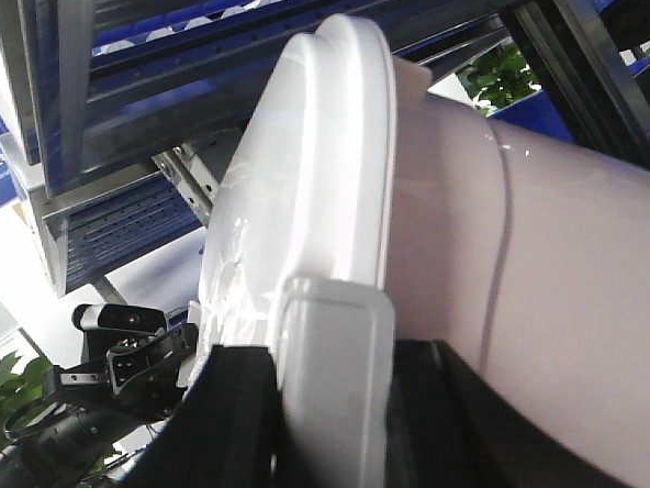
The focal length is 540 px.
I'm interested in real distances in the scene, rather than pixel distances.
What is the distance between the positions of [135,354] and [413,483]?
374 mm

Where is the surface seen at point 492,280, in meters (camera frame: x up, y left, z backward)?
(-0.009, -0.040, -0.131)

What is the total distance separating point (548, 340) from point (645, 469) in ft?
0.13

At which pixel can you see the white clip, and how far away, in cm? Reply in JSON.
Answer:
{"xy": [333, 362], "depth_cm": 9.1}

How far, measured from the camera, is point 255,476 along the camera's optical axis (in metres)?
0.07

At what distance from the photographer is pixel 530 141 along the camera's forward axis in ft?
0.51

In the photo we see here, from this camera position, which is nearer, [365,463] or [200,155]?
[365,463]

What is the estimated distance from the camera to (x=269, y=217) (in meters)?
0.14

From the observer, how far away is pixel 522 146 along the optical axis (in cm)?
14.8

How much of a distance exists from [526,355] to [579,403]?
0.02 metres

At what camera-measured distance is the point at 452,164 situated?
5.32 inches

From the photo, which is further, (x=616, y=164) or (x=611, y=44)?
(x=611, y=44)

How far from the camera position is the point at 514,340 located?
0.434 ft

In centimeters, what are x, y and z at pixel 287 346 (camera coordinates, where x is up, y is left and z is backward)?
(-1.7, 0.6, -9.1)

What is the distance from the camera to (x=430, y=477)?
0.241 feet

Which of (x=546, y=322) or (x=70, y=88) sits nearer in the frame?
(x=546, y=322)

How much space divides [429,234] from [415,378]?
4.3cm

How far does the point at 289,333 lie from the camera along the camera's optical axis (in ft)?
0.30
